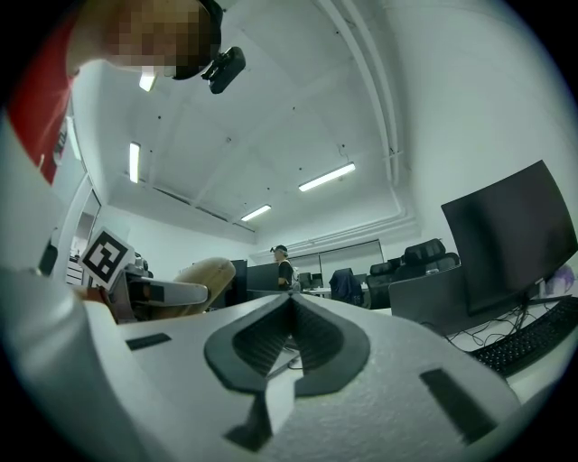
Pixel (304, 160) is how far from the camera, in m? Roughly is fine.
2.77m
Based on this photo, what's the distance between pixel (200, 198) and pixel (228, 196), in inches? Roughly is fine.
34in
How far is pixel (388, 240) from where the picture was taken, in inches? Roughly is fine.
112in
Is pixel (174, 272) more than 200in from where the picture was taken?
Nope
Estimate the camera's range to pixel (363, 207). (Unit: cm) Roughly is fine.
328cm
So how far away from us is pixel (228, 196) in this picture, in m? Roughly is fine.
3.80m
